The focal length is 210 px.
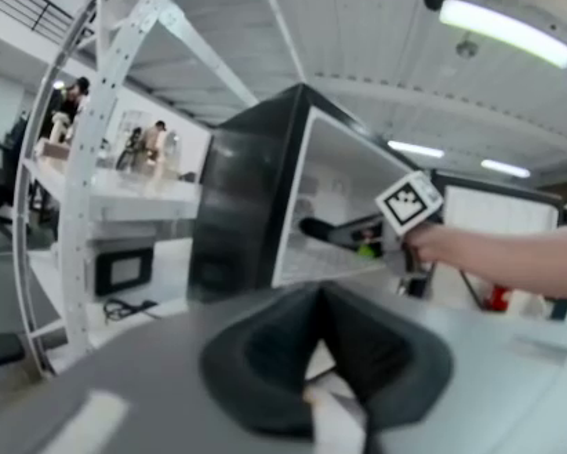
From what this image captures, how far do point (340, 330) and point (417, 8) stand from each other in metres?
2.23

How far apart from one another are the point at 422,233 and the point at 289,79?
1277mm

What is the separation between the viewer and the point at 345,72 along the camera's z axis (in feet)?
7.06

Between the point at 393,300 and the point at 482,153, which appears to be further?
the point at 482,153

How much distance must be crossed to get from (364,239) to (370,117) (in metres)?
3.77

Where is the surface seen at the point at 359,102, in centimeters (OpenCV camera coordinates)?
(119.2, -197.2, 277.2)

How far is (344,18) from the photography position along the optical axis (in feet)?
4.17

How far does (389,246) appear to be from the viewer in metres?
0.30

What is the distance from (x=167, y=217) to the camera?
0.52 metres

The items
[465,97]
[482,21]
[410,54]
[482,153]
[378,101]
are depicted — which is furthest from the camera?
[482,153]

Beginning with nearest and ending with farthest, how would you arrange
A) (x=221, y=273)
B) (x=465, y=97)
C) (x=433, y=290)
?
1. (x=221, y=273)
2. (x=433, y=290)
3. (x=465, y=97)

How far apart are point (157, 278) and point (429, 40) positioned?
273.9 centimetres

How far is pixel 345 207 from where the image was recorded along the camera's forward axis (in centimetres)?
60.1

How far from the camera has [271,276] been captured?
0.25 m

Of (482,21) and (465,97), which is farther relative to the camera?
(465,97)

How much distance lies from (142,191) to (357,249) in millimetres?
565

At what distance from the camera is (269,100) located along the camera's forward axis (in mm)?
258

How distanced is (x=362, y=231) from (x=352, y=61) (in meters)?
2.60

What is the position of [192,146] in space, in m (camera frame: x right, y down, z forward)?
(-1.808, -1.471, 3.738)

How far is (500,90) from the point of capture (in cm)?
131.3

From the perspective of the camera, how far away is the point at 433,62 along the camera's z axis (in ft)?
4.67

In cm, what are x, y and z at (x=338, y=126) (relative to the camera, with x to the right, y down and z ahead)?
(7.1, -13.2, 24.5)

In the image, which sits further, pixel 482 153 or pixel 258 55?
pixel 482 153
